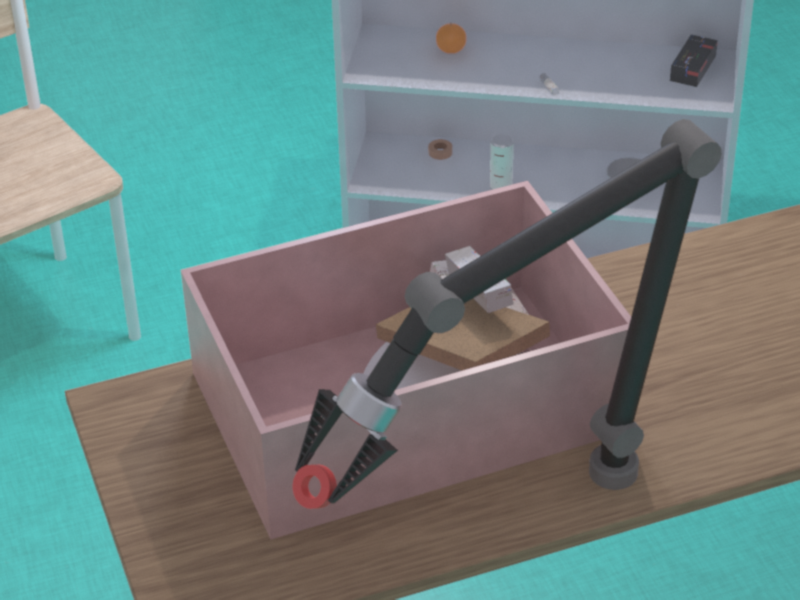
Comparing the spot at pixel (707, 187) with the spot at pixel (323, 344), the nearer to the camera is the spot at pixel (323, 344).
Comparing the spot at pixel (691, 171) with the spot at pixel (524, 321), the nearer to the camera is the spot at pixel (691, 171).
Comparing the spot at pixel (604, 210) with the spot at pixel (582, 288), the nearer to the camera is the spot at pixel (604, 210).
